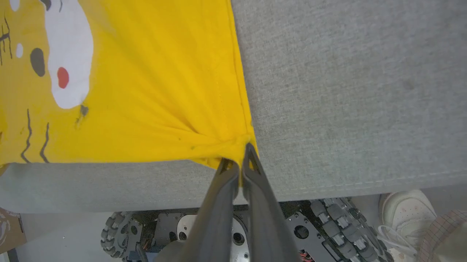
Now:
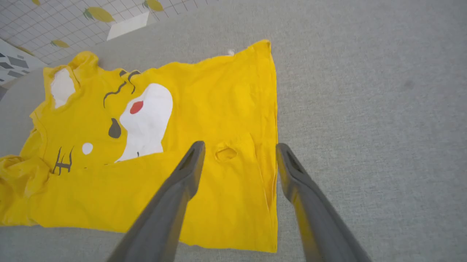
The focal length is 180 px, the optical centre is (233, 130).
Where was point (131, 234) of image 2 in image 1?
on the gripper
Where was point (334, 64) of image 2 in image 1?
out of view
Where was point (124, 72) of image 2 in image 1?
out of view
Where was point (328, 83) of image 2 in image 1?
out of view
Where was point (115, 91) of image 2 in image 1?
out of view
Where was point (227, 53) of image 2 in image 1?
out of view
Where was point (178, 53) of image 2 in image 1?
out of view
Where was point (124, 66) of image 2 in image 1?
out of view
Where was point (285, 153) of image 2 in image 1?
on the gripper
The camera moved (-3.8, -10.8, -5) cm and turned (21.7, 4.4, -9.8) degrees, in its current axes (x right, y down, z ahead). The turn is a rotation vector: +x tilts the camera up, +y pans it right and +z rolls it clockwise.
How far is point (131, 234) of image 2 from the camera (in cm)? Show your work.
In image 1: it moves with the camera, so can't triangulate
Depth by eye ≈ 5.5 cm
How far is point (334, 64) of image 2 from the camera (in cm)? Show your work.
In image 1: out of view, so can't triangulate
Depth by eye ≈ 20.8 cm
